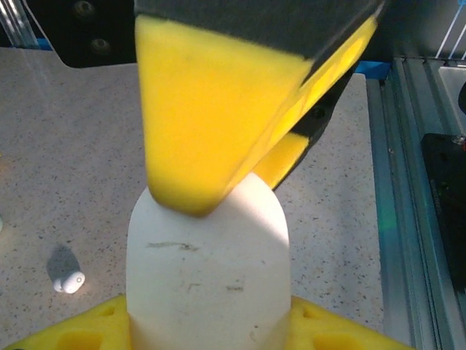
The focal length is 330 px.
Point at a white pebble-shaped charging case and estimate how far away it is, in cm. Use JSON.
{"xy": [206, 292], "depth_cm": 7.3}
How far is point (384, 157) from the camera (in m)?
0.385
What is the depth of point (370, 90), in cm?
48.9
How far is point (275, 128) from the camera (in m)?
0.067
